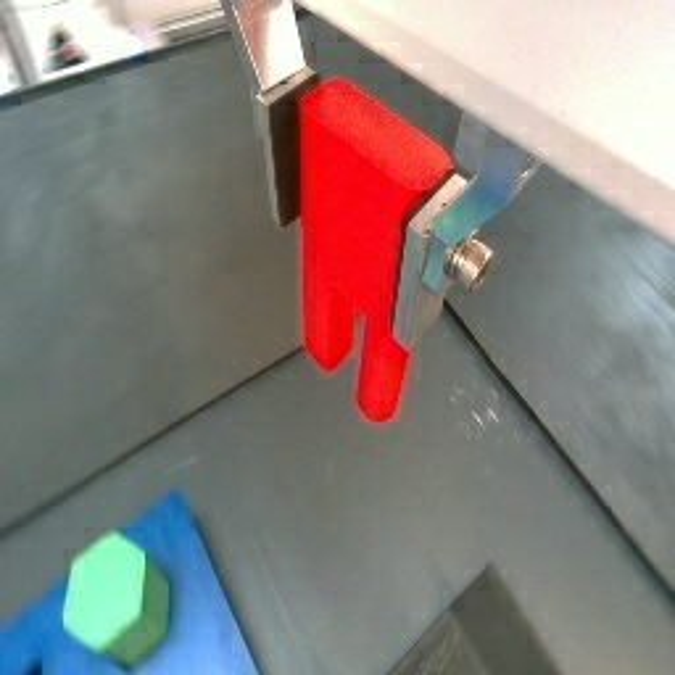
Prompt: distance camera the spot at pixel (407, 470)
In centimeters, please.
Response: about 34.8 cm

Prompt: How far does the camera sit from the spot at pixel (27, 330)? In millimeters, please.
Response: about 296 mm

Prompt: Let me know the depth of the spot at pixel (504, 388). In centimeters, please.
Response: about 39.0 cm

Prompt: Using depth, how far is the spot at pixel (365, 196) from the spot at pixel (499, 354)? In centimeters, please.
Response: about 30.9 cm

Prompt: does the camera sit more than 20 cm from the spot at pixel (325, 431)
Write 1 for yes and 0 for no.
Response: 1

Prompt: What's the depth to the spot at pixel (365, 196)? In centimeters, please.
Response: about 12.3 cm

